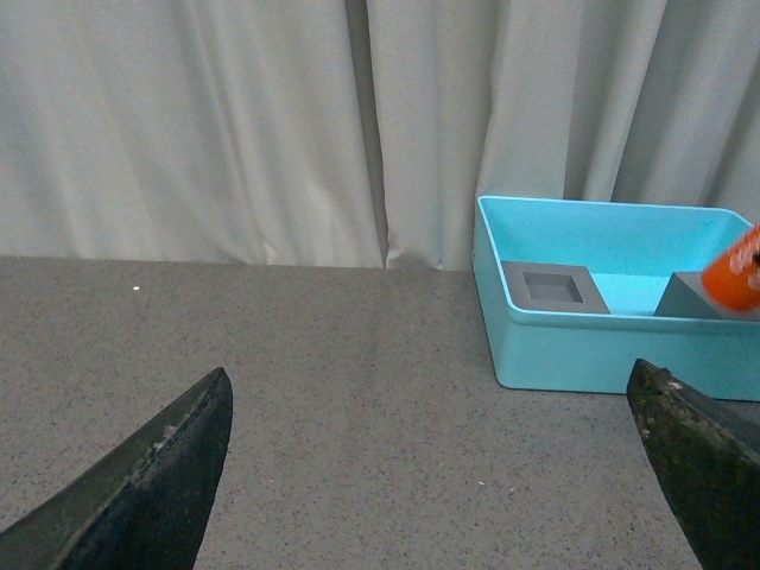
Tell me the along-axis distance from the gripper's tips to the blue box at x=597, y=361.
26.3 cm
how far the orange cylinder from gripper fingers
36.4 cm
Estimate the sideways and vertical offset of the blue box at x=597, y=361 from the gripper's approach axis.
19.0 cm to the right and 20.3 cm down
